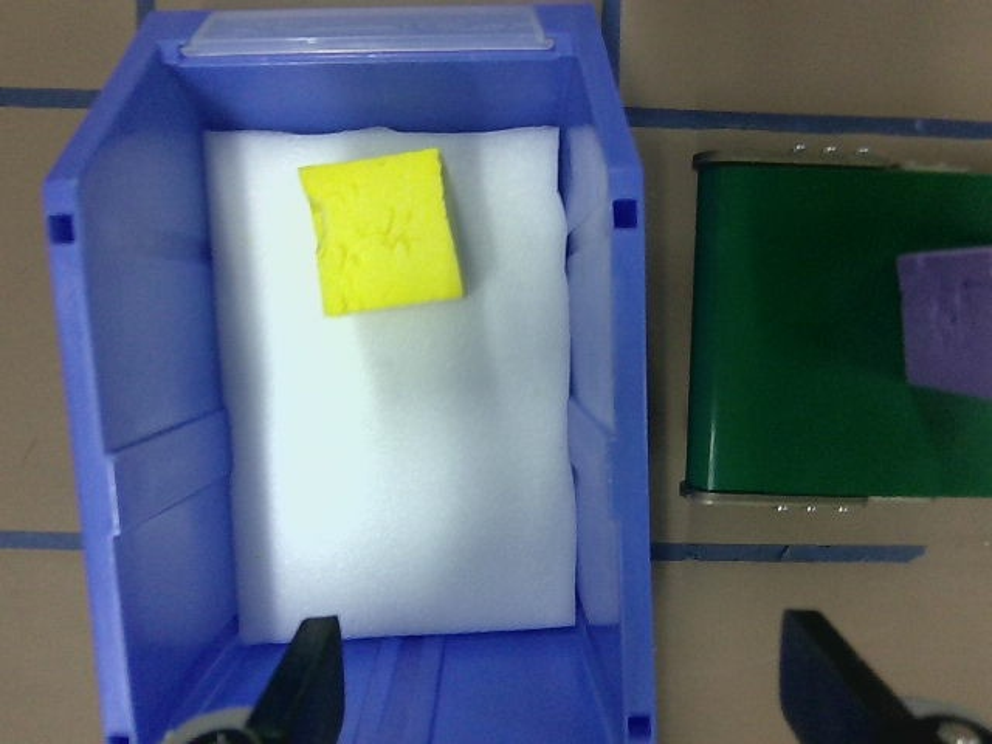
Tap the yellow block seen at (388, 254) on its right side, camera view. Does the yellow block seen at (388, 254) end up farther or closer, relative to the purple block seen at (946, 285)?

farther

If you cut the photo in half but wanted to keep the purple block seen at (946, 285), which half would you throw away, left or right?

left

